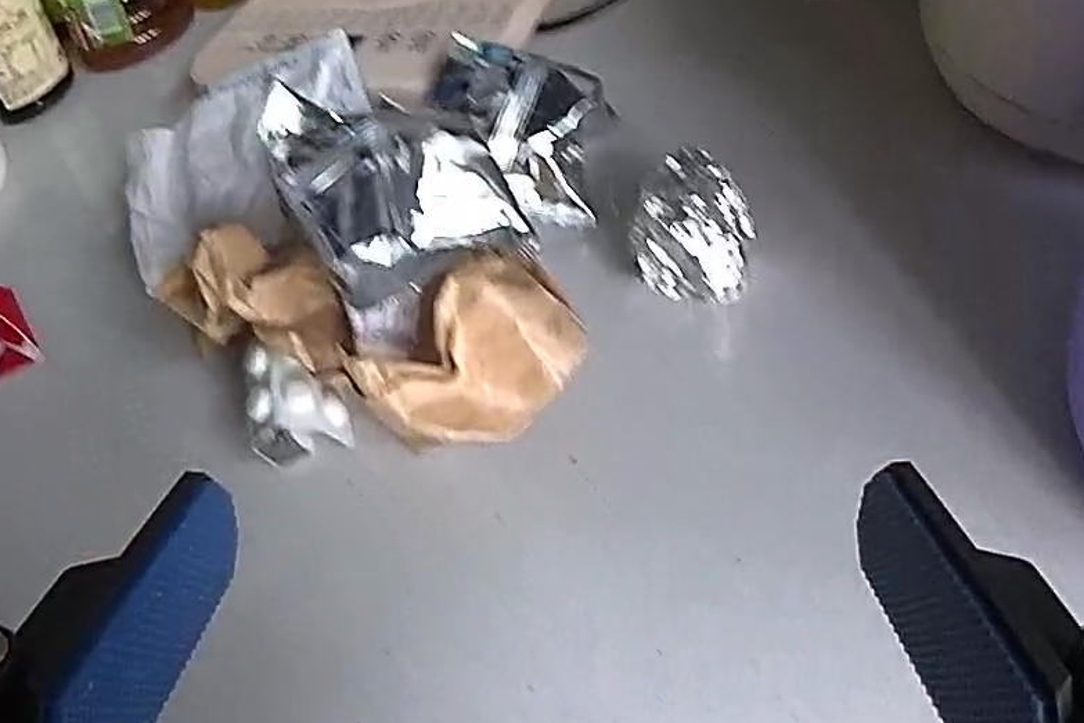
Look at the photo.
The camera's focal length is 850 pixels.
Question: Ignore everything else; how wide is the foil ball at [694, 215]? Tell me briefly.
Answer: It measures about 4.0 cm.

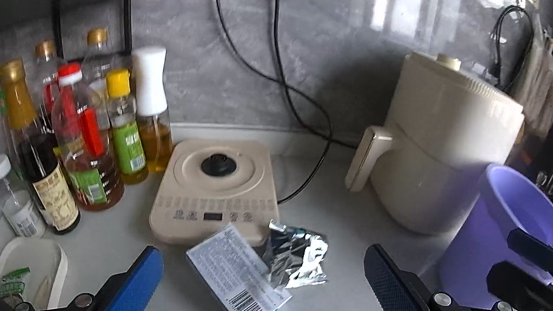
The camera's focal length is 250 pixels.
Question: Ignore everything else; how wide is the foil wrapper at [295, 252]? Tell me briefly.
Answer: It measures about 7.1 cm.

